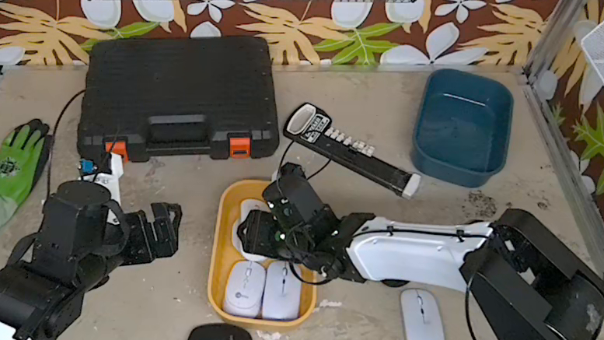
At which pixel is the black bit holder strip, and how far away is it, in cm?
(308, 122), 112.2 cm
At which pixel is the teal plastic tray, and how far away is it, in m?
(465, 117), 1.167 m
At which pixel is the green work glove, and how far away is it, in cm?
(24, 155), 106.4 cm
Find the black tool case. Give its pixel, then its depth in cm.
(215, 96), 108.1 cm
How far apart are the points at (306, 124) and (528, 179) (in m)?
0.420
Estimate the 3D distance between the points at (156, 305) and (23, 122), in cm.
45.9
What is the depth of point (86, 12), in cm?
115.7
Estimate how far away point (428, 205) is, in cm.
102.2
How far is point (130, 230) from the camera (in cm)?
68.8
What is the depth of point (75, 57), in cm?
124.8
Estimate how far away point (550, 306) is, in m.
0.501
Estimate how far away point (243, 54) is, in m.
1.170
